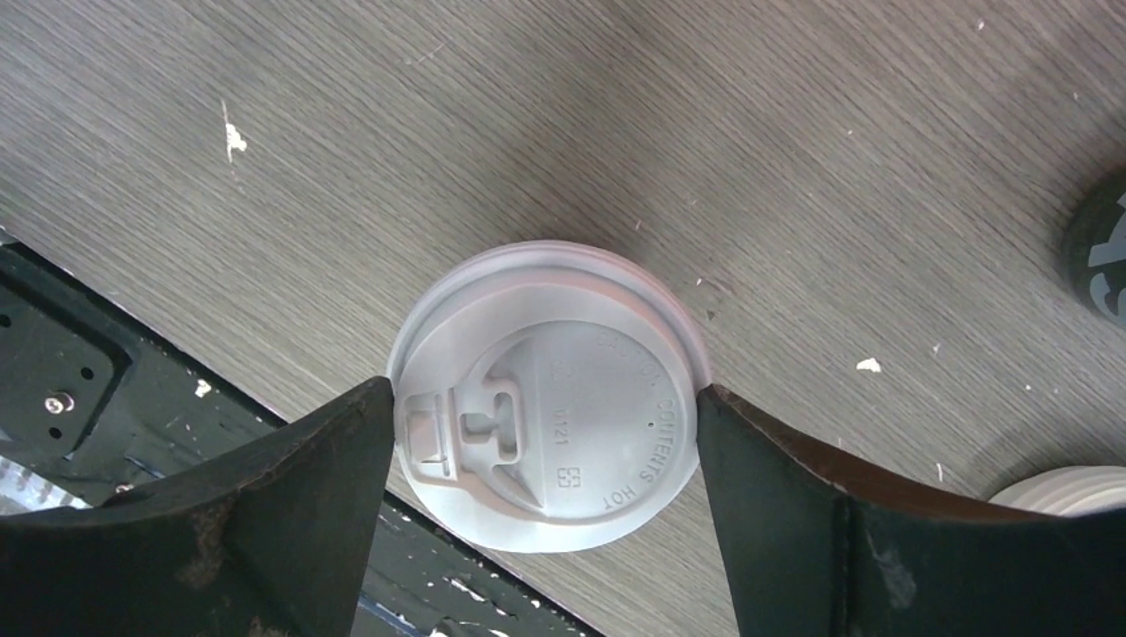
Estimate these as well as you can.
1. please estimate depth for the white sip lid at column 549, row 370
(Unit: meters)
0.143 m
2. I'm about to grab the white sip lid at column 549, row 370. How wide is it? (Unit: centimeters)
8.1 cm
